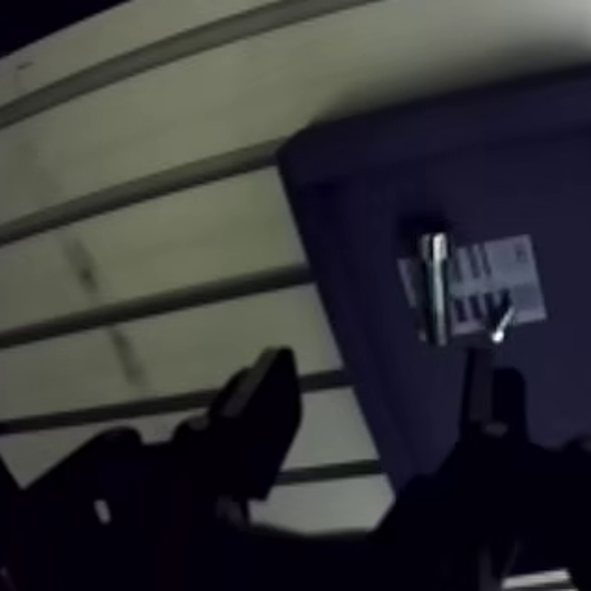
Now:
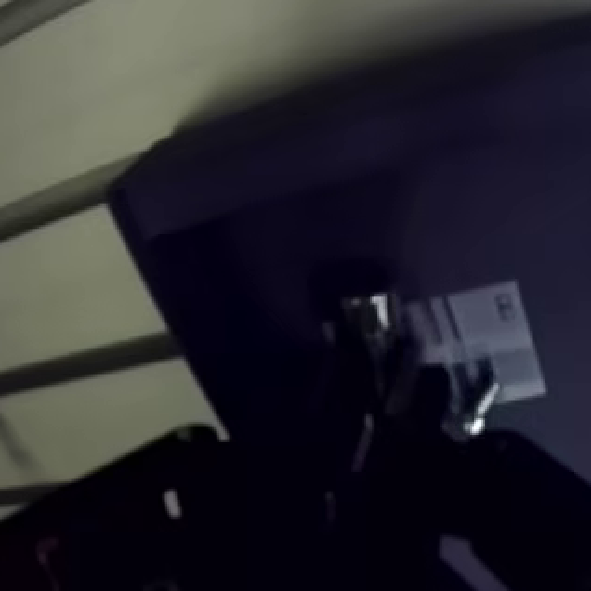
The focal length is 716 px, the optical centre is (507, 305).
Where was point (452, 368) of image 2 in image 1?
[483, 296]
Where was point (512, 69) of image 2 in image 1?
[530, 95]
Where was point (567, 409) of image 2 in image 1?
[557, 333]
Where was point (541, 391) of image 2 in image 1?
[543, 316]
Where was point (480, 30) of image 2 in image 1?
[511, 73]
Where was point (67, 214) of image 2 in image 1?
[214, 180]
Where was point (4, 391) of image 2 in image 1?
[133, 316]
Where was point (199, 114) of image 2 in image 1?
[327, 115]
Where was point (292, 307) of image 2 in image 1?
[378, 248]
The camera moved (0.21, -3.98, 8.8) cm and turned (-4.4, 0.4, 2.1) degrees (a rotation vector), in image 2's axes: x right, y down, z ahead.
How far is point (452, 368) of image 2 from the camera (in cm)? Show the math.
Match in image 1: (483, 296)
Lens distortion: small
Without the rotation = (483, 296) rotated by (4.4, -0.4, -2.1) degrees = (477, 242)
Shift in y = 242 − 368 = -126 px
Pixels from centre = 242 − 305 = -63 px
Depth = (focal length × move down − pixels from centre × move ahead) ÷ shift = (716 × (-3.98) − (-63) × 8.8) ÷ (-126) = (-2849.68 − (-554.4)) ÷ (-126) = -2295.28 ÷ (-126) = 18.2 cm
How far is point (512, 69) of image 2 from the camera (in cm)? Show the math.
Match in image 1: (530, 95)
Lens distortion: too large to triangulate
Estimated depth ≈ 12.1 cm
